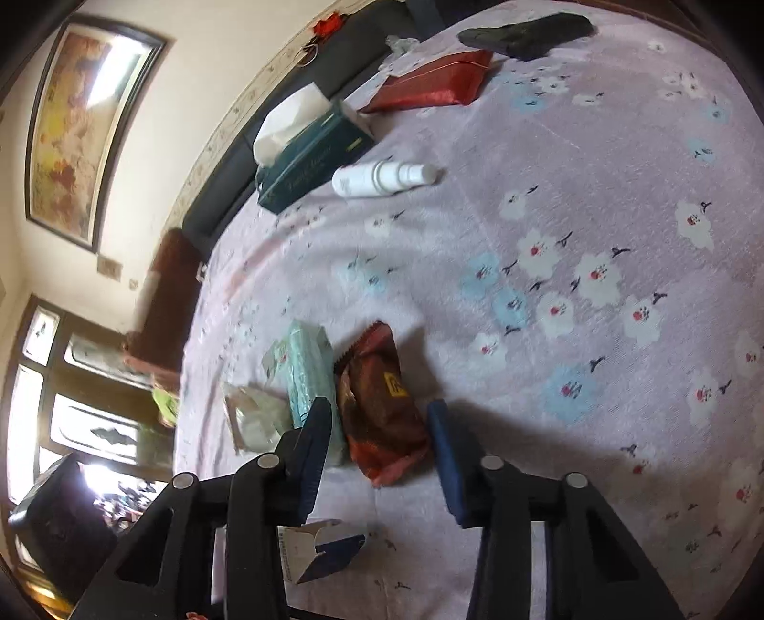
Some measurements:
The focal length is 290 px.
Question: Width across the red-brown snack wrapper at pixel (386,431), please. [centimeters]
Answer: Probably around 3.1 cm.

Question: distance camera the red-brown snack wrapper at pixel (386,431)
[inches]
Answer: I'd say 4.5 in.

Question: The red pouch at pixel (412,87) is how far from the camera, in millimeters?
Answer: It's roughly 227 mm from the lens.

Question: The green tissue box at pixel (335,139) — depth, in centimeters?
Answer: The camera is 24.8 cm from the green tissue box at pixel (335,139).

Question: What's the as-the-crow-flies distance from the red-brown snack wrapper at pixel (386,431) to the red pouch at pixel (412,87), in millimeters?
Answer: Somewhere around 319 mm.

